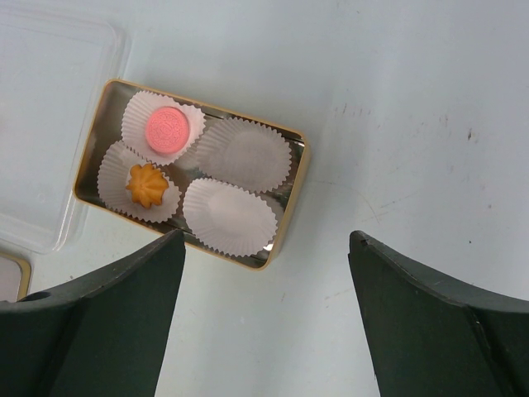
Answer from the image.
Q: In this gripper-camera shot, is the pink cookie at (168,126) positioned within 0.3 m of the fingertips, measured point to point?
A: Yes.
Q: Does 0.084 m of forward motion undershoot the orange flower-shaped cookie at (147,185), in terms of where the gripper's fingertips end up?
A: Yes.
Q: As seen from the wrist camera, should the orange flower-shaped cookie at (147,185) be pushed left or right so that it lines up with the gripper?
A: right
